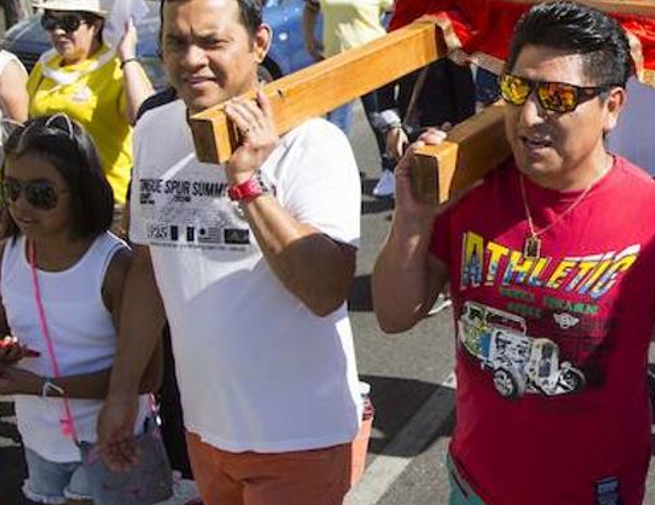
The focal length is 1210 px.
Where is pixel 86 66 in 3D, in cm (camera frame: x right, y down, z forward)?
(-97, -76, 507)

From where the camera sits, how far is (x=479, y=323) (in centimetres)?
249

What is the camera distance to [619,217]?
2.37m

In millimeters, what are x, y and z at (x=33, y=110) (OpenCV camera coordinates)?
(-1173, -583, 5075)

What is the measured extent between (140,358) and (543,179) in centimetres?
126

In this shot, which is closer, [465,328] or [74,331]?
[465,328]

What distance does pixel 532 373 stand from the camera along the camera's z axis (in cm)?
242

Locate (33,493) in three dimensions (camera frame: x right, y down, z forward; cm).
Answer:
(-75, 62, 340)

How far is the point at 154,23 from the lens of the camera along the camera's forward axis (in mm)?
8090

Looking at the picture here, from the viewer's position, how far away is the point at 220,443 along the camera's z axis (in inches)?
113

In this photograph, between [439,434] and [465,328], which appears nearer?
[465,328]

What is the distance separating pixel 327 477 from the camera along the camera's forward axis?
288 cm

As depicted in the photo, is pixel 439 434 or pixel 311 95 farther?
pixel 439 434

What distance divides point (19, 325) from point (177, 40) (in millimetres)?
1030

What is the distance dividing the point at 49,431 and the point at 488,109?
1.49m

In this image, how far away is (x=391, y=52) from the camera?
2975 mm

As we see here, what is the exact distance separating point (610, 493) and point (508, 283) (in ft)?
1.56

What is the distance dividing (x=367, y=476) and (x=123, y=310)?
1738 mm

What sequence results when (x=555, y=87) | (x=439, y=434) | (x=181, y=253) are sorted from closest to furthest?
(x=555, y=87) < (x=181, y=253) < (x=439, y=434)

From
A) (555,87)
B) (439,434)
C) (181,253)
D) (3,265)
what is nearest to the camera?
(555,87)

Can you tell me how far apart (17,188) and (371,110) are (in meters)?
4.88

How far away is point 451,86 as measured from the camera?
19.7 ft

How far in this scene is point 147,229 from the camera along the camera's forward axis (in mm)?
2897
